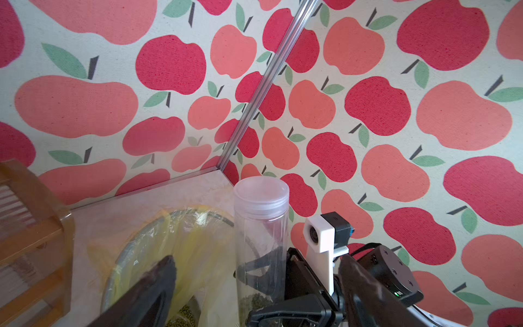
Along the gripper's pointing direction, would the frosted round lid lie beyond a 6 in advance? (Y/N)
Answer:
N
